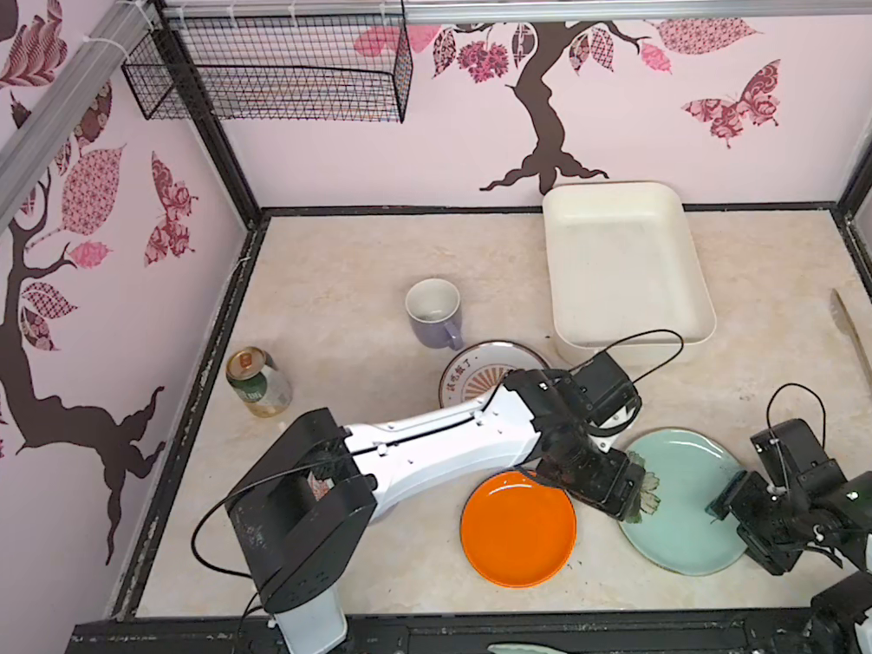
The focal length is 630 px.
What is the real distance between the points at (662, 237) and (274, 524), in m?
0.892
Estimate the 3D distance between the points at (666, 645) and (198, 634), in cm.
57.9
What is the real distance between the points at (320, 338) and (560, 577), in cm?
53.5
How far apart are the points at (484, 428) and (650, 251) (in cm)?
71.3
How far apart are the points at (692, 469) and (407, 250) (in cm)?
62.6
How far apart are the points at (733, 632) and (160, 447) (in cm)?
85.7
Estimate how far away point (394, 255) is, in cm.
116.3
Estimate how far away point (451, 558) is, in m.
0.834
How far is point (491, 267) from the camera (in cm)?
114.2
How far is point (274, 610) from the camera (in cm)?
46.0
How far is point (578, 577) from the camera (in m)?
0.818
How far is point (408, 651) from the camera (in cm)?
75.7
